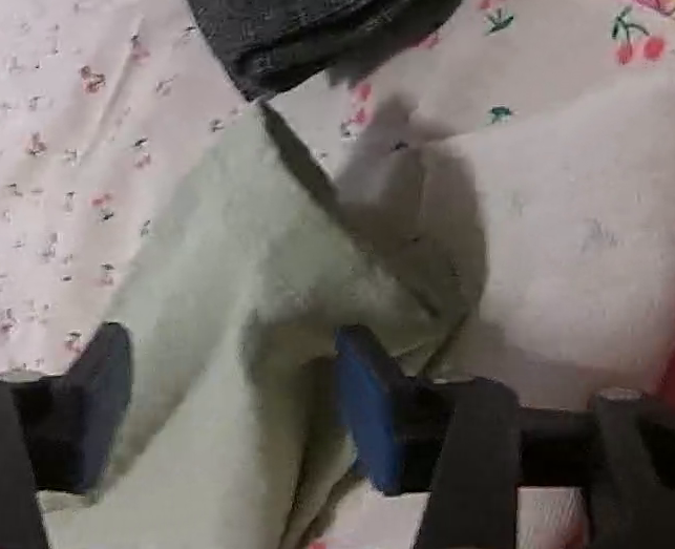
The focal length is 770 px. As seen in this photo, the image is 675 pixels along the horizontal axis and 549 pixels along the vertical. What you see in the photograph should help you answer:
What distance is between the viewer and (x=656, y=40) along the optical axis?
0.150 meters

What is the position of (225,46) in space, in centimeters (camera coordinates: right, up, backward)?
(-3.3, 6.8, -22.6)

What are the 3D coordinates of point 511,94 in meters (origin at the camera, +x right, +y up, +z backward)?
(0.043, 0.042, -0.184)

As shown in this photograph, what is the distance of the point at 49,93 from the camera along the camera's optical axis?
429 mm

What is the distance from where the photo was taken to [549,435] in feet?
0.302

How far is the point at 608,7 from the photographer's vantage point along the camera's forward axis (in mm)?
163

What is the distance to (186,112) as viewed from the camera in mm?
306

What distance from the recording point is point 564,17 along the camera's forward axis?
173 millimetres

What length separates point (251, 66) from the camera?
8.56 inches

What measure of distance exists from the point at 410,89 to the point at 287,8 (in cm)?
4.2

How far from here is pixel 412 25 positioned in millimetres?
217
